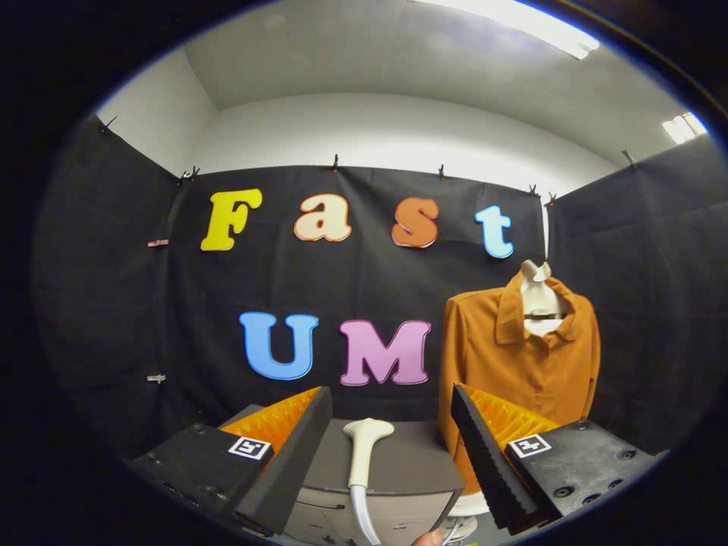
Prompt: Given 90 centimeters, is point (542,383) nearer the camera than that? Return a boolean.
Response: true

Prompt: What's the depth of the grey cabinet at (411,462) in this frame in centimeters?
Response: about 34.4 centimeters

Prompt: The pale mannequin torso at (539,297) vs point (288,226), which is nearer the lens?
Response: the pale mannequin torso at (539,297)

